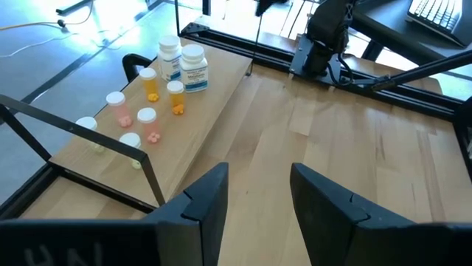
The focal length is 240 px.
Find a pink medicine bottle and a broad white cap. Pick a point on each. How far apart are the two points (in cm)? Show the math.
Pink medicine bottle: pixel (115, 98), depth ≈ 37.0 cm
Broad white cap: pixel (130, 137), depth ≈ 32.6 cm
Difference across the image ≈ 7.3 cm
Depth difference = 37.0 − 32.6 = 4.4 cm
Total distance = √(difference across the image² + depth difference²) = √(7.3² + 4.4²) = 8.5 cm
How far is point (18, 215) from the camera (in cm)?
34.6
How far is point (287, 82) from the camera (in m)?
0.61
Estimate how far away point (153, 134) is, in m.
0.39
